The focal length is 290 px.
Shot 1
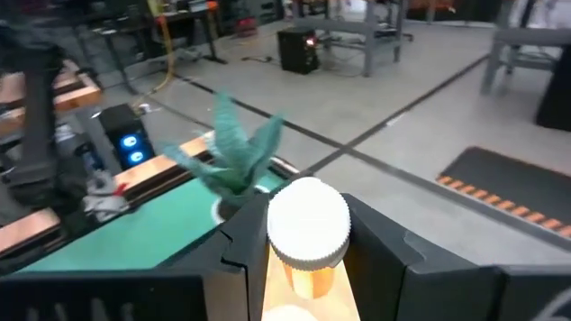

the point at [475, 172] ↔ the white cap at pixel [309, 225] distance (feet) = 6.8
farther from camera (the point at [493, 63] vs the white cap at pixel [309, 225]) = point at [493, 63]
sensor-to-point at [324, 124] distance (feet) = 8.4
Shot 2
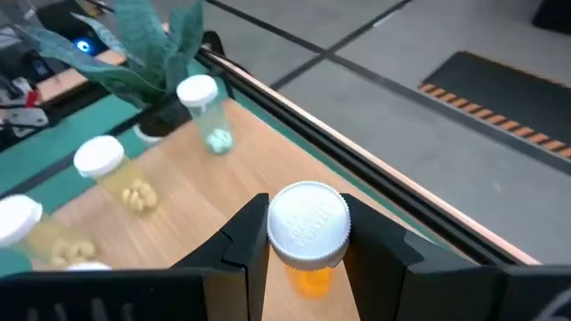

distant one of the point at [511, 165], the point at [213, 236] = point at [511, 165]
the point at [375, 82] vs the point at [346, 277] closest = point at [346, 277]
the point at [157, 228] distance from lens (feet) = 0.7
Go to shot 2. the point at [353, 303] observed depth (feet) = 0.5
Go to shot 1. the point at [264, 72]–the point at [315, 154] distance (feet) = 7.0
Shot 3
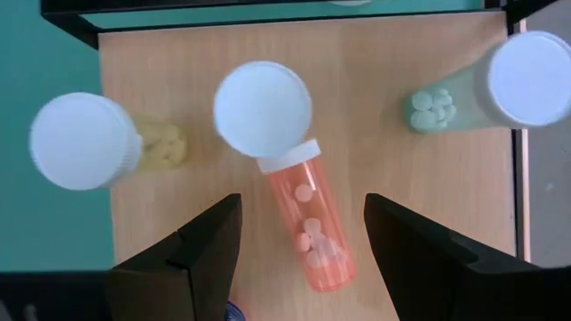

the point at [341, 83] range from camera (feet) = 0.5
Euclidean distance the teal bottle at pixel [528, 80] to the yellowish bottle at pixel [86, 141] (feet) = 0.4
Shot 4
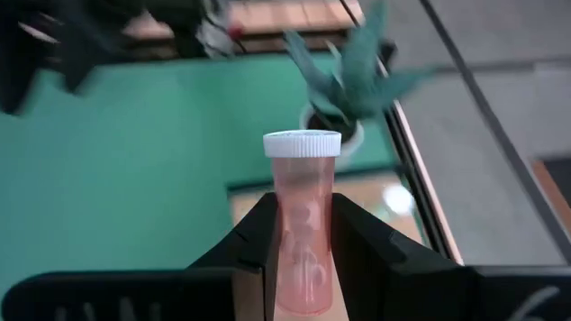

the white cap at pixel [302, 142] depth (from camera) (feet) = 0.3
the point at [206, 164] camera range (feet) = 1.6
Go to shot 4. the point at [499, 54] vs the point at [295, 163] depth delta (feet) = 6.0
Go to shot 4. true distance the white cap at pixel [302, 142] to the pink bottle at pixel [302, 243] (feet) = 0.1
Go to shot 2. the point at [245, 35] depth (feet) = 7.8
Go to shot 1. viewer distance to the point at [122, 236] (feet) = 1.8
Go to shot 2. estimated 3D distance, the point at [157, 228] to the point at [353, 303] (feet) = 0.5
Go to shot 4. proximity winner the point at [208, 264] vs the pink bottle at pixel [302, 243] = point at [208, 264]
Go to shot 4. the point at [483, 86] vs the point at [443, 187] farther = point at [483, 86]
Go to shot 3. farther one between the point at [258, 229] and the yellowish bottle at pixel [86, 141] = point at [258, 229]
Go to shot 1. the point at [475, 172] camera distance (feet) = 5.9
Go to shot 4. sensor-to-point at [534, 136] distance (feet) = 5.4
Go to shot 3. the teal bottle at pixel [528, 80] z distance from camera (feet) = 0.3
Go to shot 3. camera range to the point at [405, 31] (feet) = 0.5
